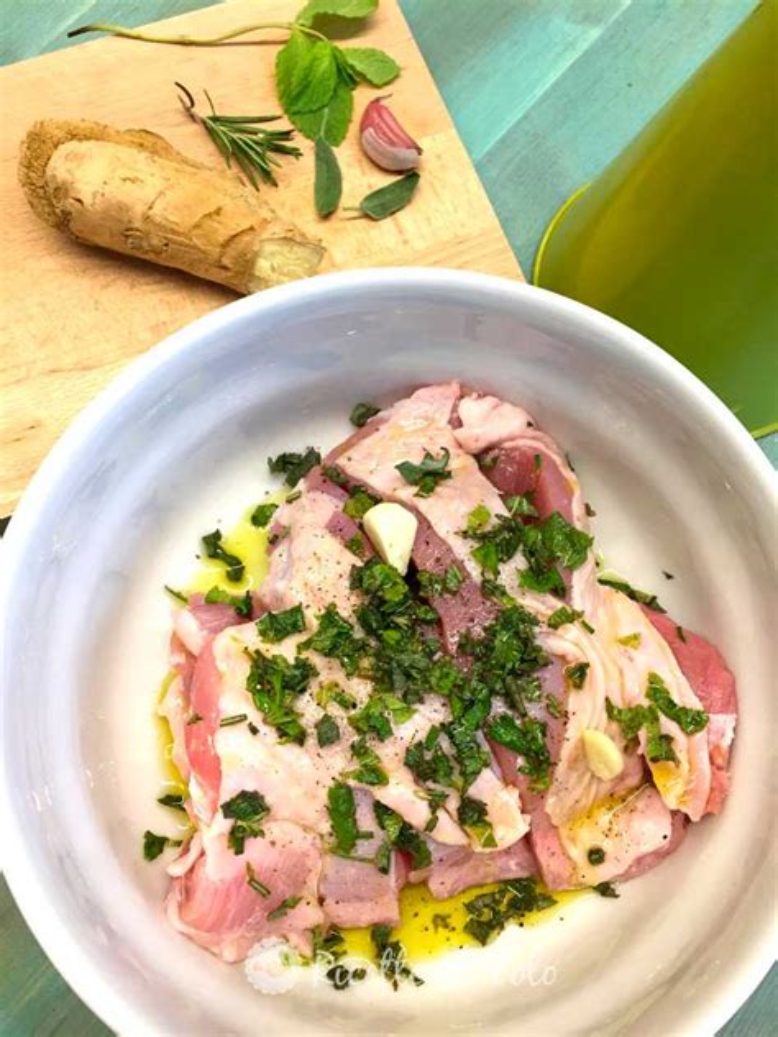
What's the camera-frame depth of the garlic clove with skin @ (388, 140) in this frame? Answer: 0.604 metres
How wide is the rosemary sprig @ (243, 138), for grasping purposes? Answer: 0.023 metres
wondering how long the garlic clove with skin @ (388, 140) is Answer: 0.029 metres
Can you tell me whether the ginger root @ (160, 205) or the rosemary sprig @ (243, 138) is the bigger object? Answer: the ginger root
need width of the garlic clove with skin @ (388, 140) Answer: 0.018 metres
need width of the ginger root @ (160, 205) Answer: 0.042 metres
